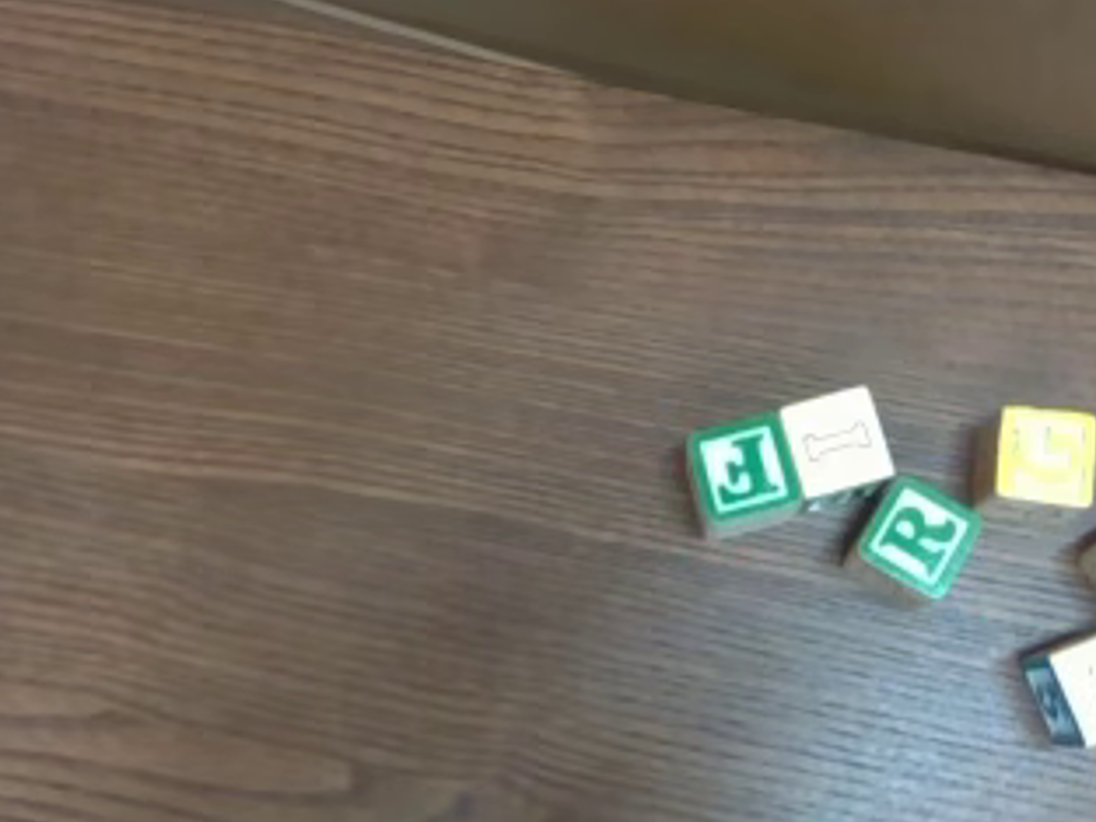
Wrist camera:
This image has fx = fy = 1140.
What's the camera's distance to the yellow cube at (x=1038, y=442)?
356 mm.

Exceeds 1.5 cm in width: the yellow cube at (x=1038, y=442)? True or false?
True.

